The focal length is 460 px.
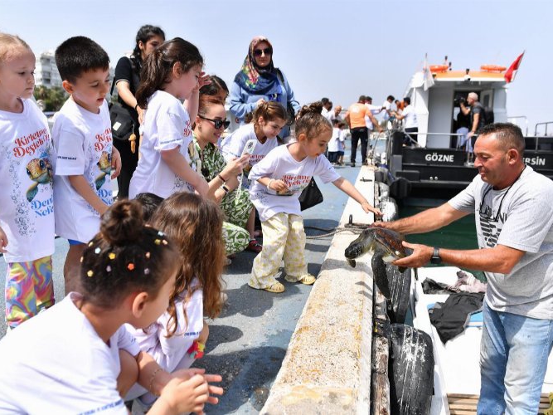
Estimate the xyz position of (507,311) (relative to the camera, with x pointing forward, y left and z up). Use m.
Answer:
(2.88, -1.43, -0.64)

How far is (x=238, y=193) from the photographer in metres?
4.77

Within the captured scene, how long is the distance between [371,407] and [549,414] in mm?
1674

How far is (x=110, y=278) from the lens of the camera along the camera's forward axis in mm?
1450

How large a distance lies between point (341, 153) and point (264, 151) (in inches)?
444

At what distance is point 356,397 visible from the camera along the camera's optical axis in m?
2.07

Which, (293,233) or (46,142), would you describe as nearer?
(46,142)

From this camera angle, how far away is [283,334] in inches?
123

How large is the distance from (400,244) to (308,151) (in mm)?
1323

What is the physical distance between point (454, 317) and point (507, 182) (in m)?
2.07

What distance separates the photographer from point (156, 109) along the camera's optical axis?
2.95 m

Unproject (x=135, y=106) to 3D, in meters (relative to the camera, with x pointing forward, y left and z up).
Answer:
(3.77, 1.16, 0.83)

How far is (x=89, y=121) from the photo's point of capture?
2.73 metres

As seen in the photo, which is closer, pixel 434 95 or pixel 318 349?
pixel 318 349

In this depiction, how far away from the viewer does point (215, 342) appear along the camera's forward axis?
116 inches

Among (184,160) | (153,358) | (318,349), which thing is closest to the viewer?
(153,358)

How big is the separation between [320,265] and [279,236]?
105cm

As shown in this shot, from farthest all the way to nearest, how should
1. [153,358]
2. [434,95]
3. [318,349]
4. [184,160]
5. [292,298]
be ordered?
[434,95], [292,298], [184,160], [318,349], [153,358]

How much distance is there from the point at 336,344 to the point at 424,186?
27.4ft

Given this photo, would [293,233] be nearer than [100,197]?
No

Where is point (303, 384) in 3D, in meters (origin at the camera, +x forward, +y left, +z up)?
(2.13, -0.12, -0.82)

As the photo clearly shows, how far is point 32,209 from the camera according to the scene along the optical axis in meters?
2.49

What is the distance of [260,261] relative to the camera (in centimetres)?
382
